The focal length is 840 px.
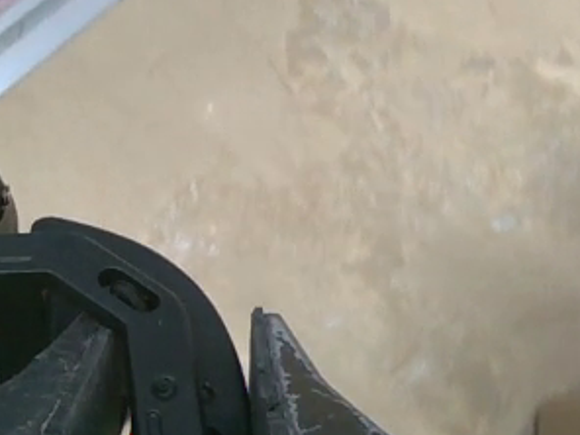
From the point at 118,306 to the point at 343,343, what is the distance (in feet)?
1.122

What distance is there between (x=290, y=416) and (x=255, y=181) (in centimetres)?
38.2

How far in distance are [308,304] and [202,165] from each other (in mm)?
97

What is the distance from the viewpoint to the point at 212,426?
123 millimetres

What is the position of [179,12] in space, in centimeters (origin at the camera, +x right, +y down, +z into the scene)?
(-6.5, -11.9, 48.4)

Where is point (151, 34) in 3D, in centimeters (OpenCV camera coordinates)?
(-8.0, -10.6, 47.8)

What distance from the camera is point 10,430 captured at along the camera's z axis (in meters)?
0.088

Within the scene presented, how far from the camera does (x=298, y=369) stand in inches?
4.47

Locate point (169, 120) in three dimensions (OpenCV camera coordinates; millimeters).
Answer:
(-69, -55, 471)

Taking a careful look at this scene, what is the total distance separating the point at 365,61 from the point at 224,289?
0.159 meters

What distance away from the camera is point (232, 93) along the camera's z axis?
0.481 m

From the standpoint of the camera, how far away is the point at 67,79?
0.465 meters

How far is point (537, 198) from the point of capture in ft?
1.658

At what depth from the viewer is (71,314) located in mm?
138

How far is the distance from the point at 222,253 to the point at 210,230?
14 mm

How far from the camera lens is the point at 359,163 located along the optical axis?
488mm

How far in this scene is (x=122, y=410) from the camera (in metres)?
0.128

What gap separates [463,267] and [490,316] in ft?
0.102
